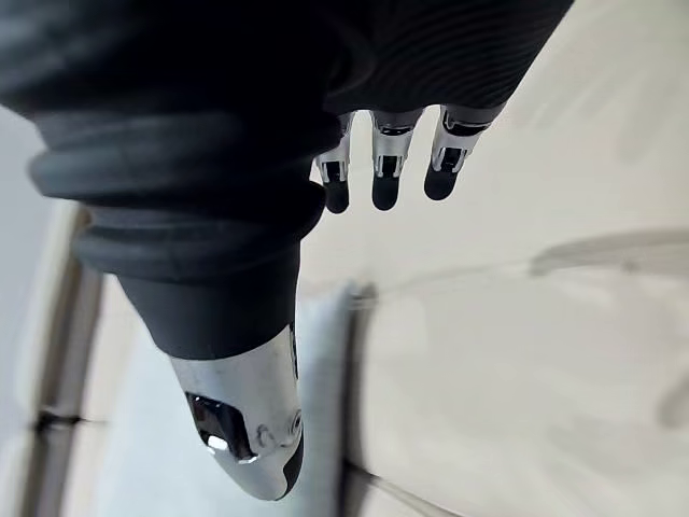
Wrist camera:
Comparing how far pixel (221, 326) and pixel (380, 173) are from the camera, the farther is pixel (380, 173).
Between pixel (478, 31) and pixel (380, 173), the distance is 10.8 centimetres.
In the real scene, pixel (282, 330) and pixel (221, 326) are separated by 1.5 centimetres, point to point.
